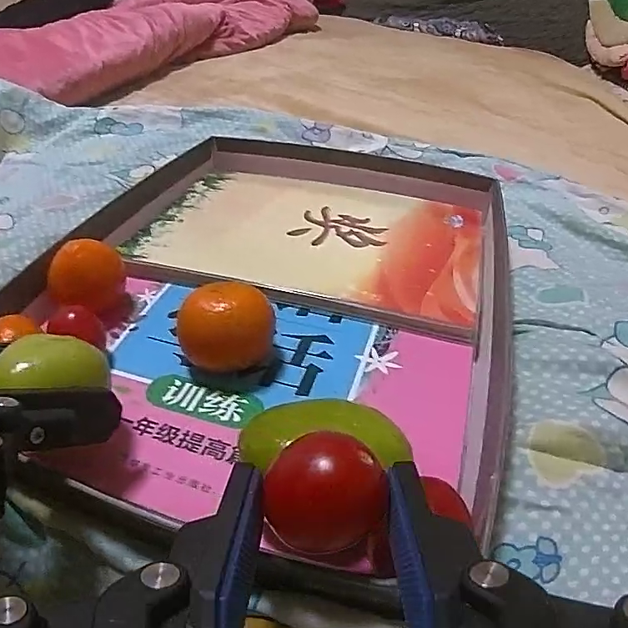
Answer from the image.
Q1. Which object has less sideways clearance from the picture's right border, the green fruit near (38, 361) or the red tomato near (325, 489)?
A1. the red tomato

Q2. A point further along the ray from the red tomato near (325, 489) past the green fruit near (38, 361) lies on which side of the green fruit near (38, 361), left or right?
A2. left

